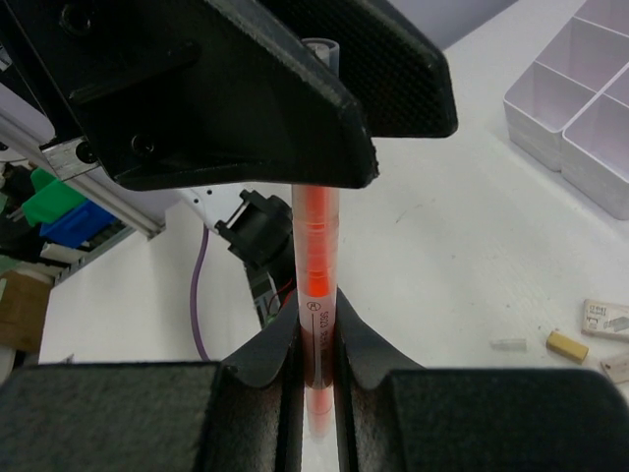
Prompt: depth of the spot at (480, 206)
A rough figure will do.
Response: 49 centimetres

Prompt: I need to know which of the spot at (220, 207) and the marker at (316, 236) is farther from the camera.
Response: the spot at (220, 207)

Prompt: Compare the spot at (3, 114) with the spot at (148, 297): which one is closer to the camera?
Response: the spot at (3, 114)

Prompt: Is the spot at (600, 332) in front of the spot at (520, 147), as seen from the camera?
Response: yes

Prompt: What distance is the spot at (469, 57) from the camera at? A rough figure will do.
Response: 63 centimetres

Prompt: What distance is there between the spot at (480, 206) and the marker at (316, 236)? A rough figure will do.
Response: 46 centimetres

